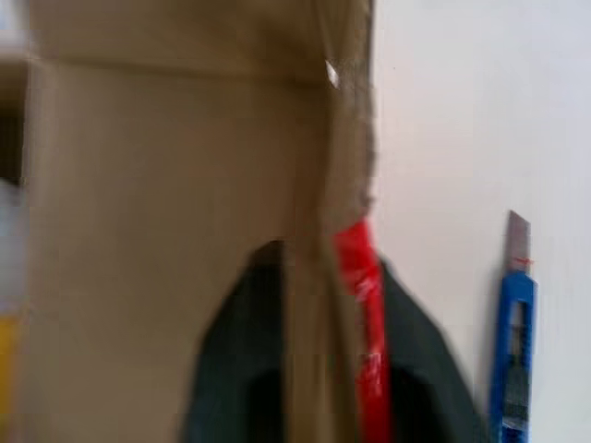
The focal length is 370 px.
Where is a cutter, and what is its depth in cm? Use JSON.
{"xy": [508, 341], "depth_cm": 16.7}
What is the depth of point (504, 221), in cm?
17.6
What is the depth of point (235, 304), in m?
0.071
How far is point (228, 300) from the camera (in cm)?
7.5
